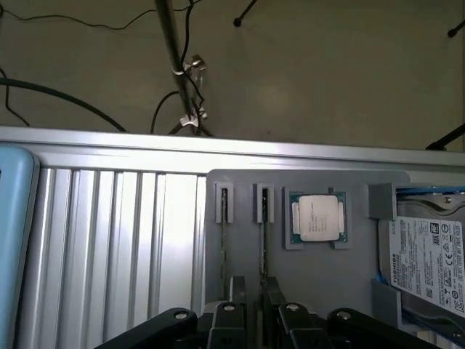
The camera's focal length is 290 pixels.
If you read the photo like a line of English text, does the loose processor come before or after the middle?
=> after
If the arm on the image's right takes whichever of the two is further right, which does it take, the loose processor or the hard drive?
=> the hard drive
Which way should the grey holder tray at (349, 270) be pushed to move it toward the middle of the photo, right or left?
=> left
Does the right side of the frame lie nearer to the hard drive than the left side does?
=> yes
